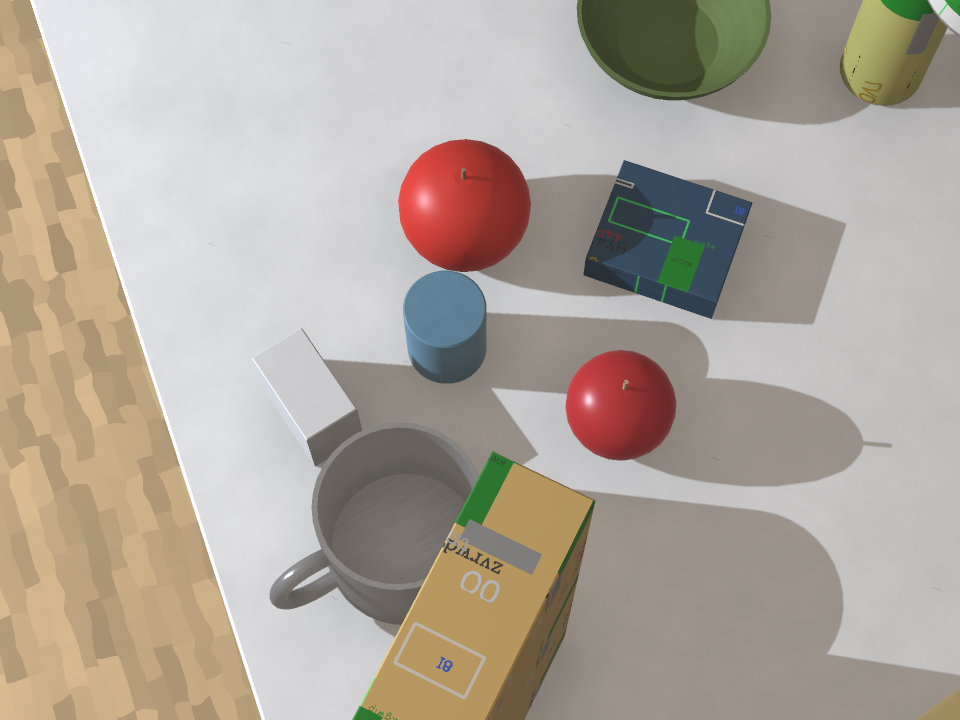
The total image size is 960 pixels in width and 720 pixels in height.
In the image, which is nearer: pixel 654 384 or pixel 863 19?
pixel 654 384

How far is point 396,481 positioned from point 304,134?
0.787 ft

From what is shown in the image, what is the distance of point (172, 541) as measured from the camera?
65.81 inches

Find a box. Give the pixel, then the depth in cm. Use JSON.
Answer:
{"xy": [667, 239], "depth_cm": 98.6}

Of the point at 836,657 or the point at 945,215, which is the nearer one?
the point at 836,657

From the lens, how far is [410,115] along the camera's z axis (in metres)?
1.048

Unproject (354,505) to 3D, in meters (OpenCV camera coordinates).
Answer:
(-0.073, 0.085, 0.952)

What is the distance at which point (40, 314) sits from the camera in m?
1.761

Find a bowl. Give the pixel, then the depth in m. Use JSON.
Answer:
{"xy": [674, 43], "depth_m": 1.061}

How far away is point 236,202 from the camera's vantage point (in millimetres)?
1026

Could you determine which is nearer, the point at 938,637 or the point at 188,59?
the point at 938,637

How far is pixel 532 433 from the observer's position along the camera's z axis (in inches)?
38.25

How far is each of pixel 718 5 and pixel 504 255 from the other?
23.6 centimetres

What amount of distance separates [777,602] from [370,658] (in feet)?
0.767

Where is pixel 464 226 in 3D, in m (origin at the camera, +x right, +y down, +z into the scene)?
(-0.009, -0.077, 0.948)

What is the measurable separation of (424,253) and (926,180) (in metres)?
0.323

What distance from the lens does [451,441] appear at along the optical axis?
876 mm

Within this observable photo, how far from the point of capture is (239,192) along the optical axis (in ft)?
3.376

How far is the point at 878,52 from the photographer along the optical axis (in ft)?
3.262
